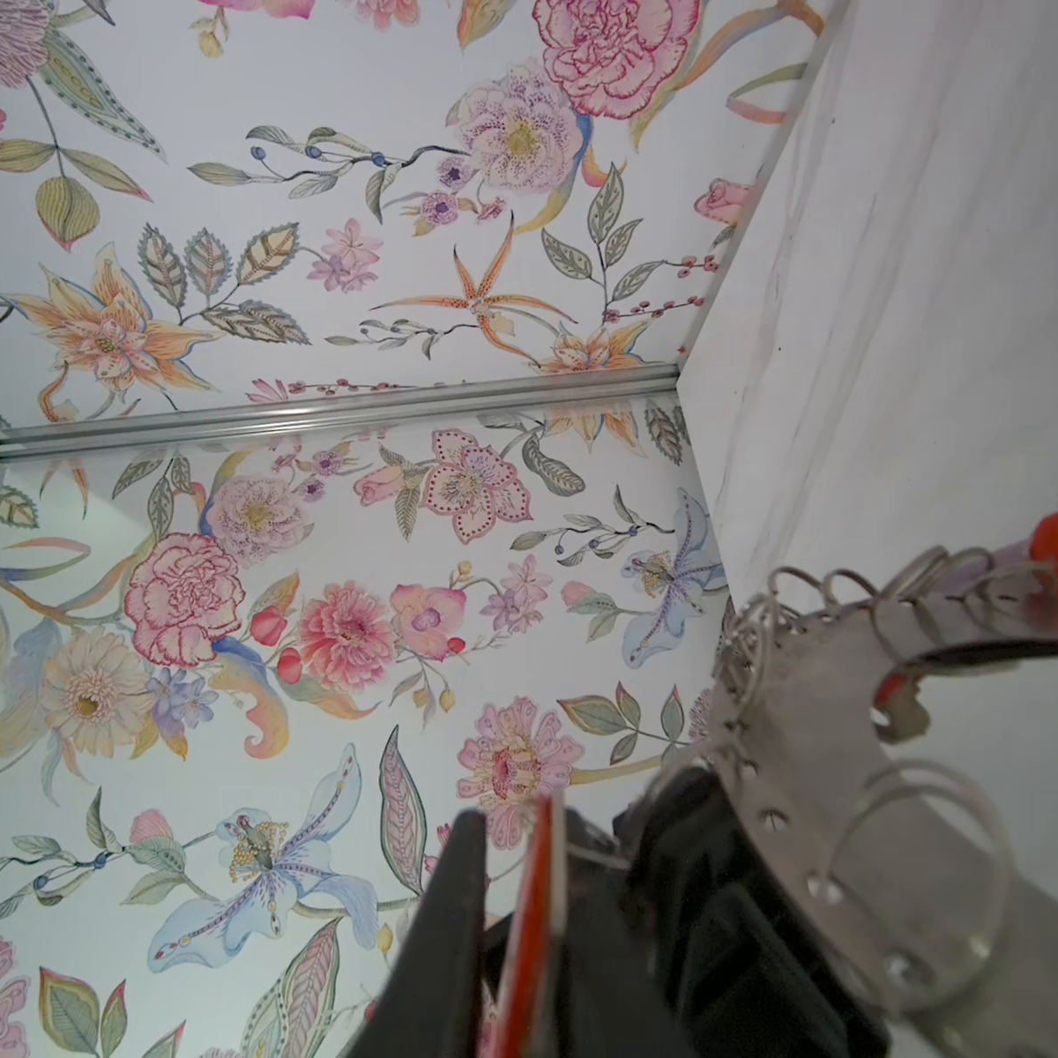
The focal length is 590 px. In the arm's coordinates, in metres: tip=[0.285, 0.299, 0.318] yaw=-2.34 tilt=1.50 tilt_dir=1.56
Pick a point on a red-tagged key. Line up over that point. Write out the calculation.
Red-tagged key: pixel (541, 871)
Spot straight below the gripper: (640, 822)
Gap right in the picture ~ 0.002 m
Gap up in the picture ~ 0.015 m (as if seen from straight overhead; perspective puts the point's pixel below the landing spot)
Picture right, in the arm's axes = (cos(yaw), sin(yaw)) = (cos(-2.34), sin(-2.34)) = (-0.696, -0.718)
Picture up, in the arm's axes = (-sin(yaw), cos(yaw)) = (0.718, -0.696)
Move = gap right * picture right + gap up * picture up = 0.002 * (-0.696, -0.718) + 0.015 * (0.718, -0.696) = (0.009, -0.012) m
New position = tip + move = (0.285, 0.299) + (0.009, -0.012) = (0.294, 0.287) m
Length of the move = sqrt(0.009**2 + (-0.012)**2) = 0.015 m
Lined up before the move (within 0.02 m)? 0.015 < 0.02, so yes
